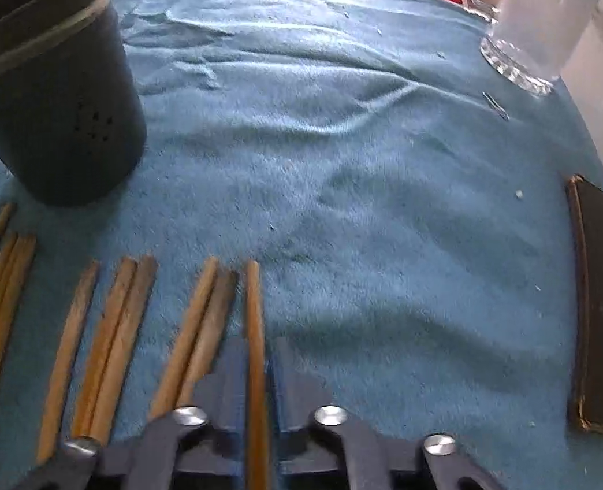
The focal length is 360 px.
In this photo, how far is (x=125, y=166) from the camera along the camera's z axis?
5.89 inches

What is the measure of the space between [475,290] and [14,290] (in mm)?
209

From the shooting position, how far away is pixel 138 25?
8.67 inches

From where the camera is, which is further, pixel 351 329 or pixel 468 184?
pixel 468 184

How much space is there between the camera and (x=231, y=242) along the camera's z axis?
145 millimetres

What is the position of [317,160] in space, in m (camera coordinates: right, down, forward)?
(0.009, -0.041, 0.170)

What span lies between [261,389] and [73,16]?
144 mm

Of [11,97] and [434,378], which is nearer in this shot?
[11,97]

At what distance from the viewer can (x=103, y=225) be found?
0.466ft

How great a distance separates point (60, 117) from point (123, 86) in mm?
32

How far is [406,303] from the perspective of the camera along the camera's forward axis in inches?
5.58

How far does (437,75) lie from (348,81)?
0.075m

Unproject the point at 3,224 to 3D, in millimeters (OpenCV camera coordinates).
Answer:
(-150, -12, 133)

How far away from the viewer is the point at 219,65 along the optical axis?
0.199 metres

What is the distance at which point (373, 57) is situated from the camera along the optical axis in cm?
21.9

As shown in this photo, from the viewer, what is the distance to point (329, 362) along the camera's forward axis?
0.128 metres

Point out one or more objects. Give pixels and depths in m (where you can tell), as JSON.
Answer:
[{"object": "dark holder cup", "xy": [56, 117], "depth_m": 0.102}, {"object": "clear glass mug", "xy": [542, 7]}, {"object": "blue towel", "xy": [345, 145], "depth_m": 0.177}]

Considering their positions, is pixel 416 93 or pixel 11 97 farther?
pixel 416 93
